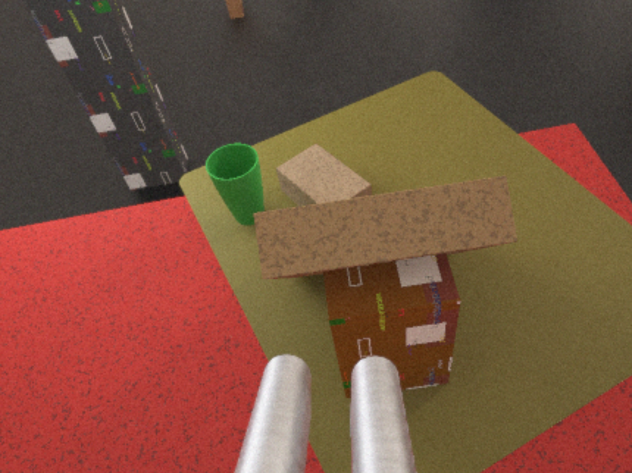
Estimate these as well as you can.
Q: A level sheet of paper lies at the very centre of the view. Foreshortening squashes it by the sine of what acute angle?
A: 50°.
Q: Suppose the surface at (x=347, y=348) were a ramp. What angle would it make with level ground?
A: 90°.
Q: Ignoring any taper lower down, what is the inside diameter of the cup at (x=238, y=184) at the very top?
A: 4.9 cm.
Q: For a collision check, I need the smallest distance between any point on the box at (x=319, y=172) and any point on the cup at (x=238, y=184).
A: 2.4 cm.
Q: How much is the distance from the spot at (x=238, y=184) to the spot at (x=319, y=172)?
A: 9.2 cm.
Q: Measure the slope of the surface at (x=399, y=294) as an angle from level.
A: 0°.
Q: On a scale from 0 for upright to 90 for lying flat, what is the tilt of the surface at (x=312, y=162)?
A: 90°.
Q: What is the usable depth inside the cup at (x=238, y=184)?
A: 7.5 cm.
